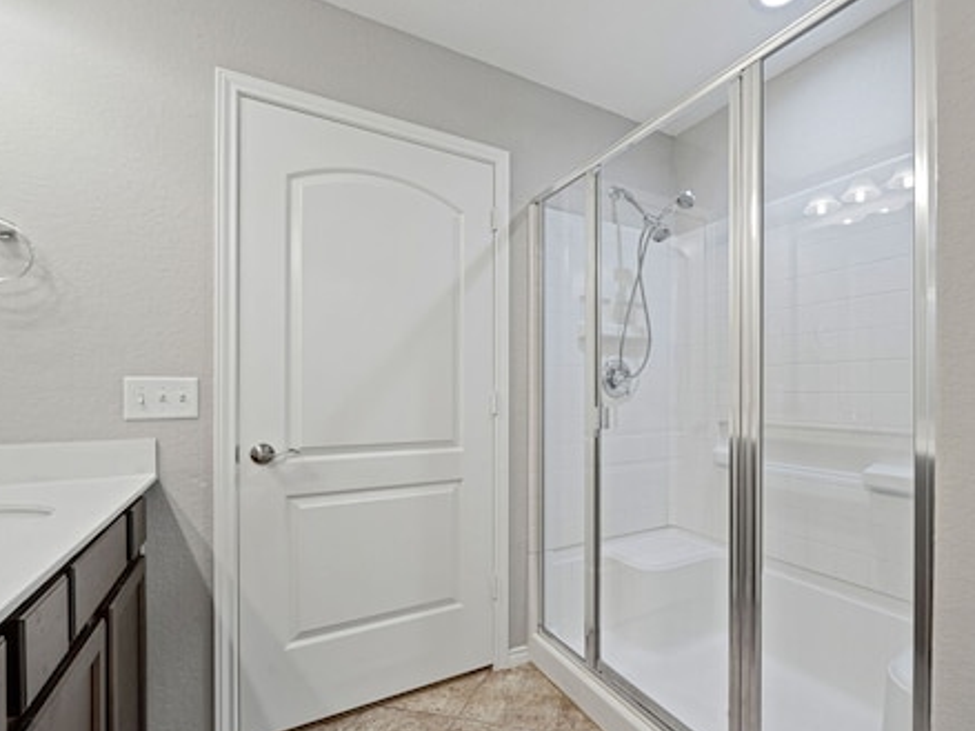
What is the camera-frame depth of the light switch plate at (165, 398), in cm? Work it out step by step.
Edge pixels: (122, 398), (198, 398)
Real size across the view ≈ 21.9 cm
Apparent size = 198 - 122 = 76 px
Focal length ≈ 550 px
Distance = focal length · real size / apparent size = 550 · 21.9 / 76 = 158.5 cm
